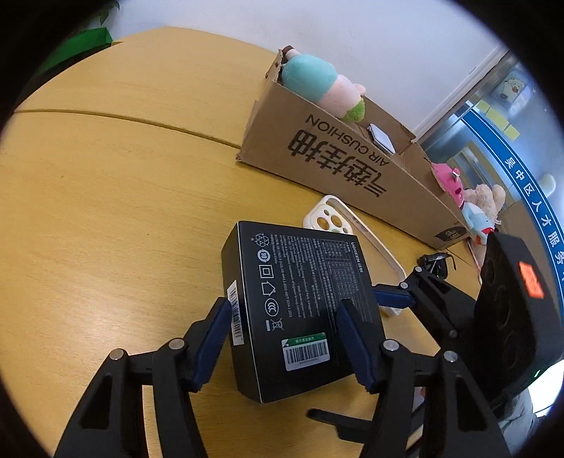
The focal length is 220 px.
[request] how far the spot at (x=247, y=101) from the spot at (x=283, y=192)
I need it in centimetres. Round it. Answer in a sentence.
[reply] The estimated distance from the spot at (x=283, y=192) to the spot at (x=247, y=101) is 19 centimeters.
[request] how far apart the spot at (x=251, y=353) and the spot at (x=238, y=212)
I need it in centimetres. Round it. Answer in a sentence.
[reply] Taking depth into account, the spot at (x=251, y=353) and the spot at (x=238, y=212) are 12 centimeters apart.
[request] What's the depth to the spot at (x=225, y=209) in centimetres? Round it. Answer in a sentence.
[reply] From the viewpoint of this photo, the spot at (x=225, y=209) is 17 centimeters away.
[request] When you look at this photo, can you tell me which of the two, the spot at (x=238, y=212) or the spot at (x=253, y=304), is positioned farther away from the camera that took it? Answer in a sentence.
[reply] Of the spot at (x=238, y=212) and the spot at (x=253, y=304), the more remote from the camera is the spot at (x=238, y=212).
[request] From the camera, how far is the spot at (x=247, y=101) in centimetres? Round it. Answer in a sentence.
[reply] The camera sees the spot at (x=247, y=101) at a depth of 28 centimeters.
